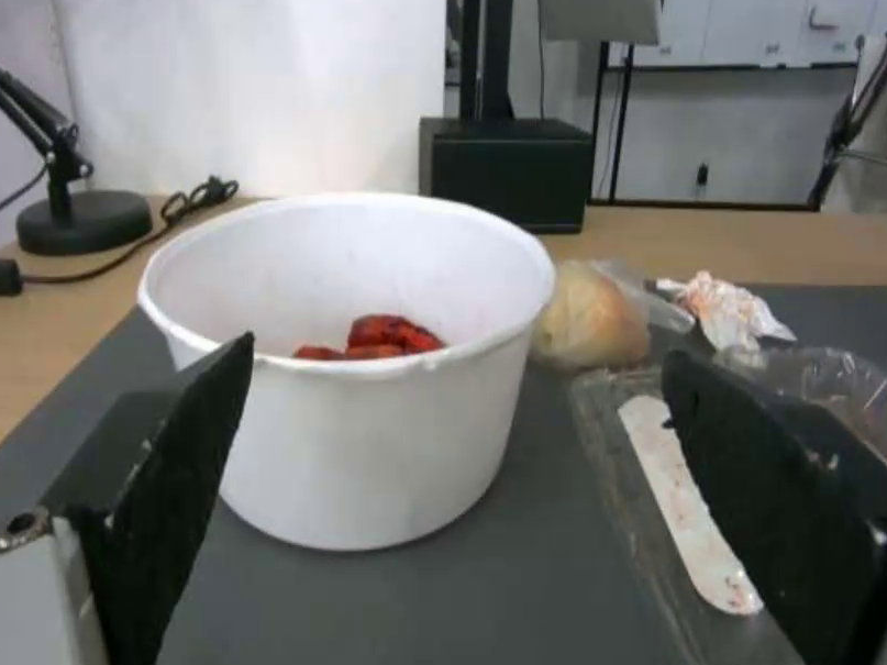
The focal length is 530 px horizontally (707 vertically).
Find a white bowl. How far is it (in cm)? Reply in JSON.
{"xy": [355, 454], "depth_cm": 24.0}
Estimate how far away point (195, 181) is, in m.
0.80
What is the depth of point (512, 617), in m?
0.25
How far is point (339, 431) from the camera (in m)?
0.23
